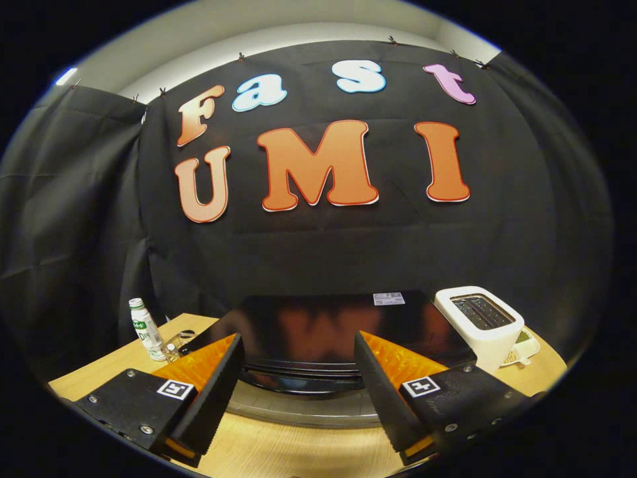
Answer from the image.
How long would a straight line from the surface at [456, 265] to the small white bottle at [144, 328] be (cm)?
82.3 centimeters
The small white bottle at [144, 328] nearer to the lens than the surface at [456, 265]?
yes
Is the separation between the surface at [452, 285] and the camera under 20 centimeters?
no
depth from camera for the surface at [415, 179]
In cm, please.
55.3 centimeters
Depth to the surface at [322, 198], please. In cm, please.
60.9 centimeters
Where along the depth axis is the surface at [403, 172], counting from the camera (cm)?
55.7 centimeters
